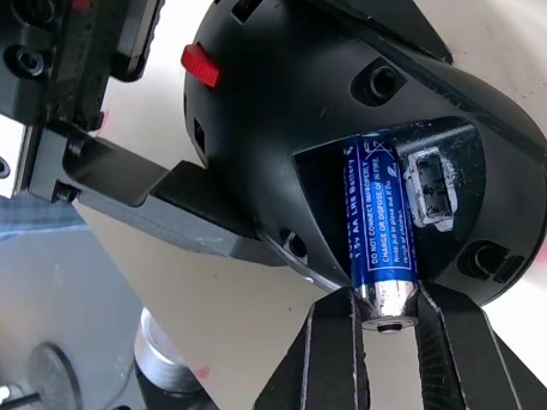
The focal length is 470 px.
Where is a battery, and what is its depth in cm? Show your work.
Location: (382, 256)
Edges: (349, 236), (410, 229)
Apparent size = sqrt((410 - 349)**2 + (236 - 229)**2) = 61 px
True size ~ 1.3 cm
Depth = focal length * true size / apparent size = 470 * 1.3 / 61 = 10.0 cm
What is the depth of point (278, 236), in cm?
11.0
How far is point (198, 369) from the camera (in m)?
0.17
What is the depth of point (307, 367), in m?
0.07
